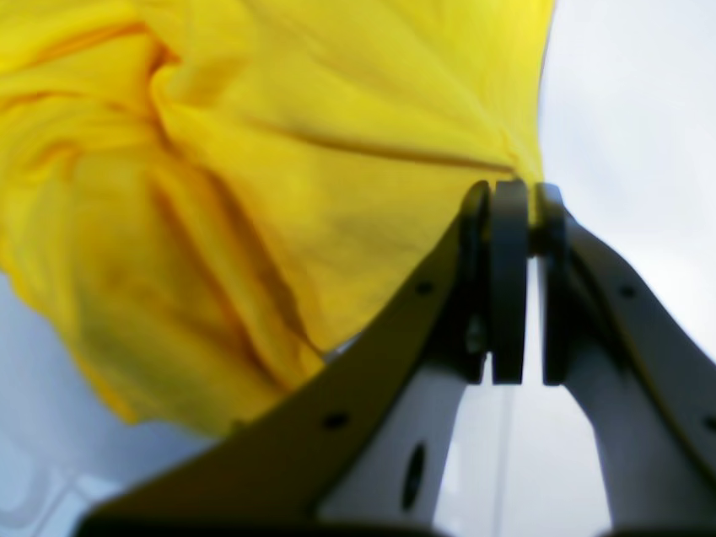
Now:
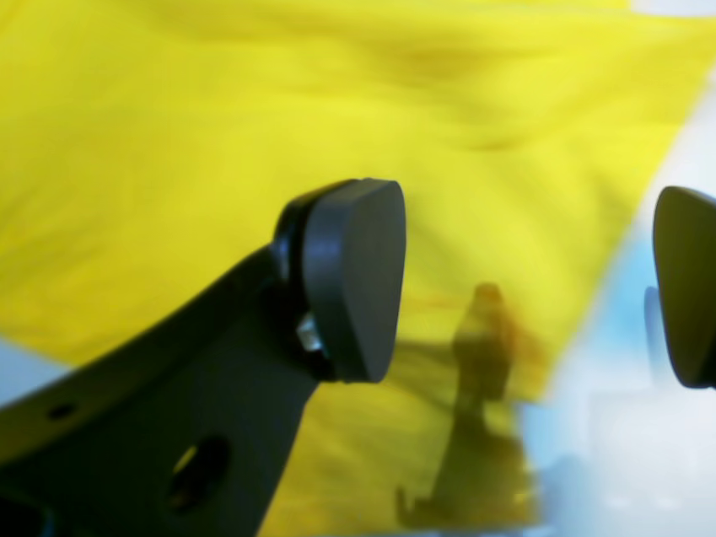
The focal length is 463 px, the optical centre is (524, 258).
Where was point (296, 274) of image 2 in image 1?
on the gripper
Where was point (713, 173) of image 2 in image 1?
out of view
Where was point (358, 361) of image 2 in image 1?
on the gripper
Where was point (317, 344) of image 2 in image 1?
on the gripper
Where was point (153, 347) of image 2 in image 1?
on the gripper
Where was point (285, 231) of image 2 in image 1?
on the gripper
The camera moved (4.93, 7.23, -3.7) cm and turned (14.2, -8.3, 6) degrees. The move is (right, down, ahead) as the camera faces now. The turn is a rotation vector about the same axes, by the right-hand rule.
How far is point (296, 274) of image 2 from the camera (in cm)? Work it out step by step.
Match in image 1: it moves with the camera, so can't triangulate
Estimated depth ≈ 7.4 cm
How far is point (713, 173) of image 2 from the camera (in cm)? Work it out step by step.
Match in image 1: out of view, so can't triangulate
Estimated depth ≈ 19.2 cm
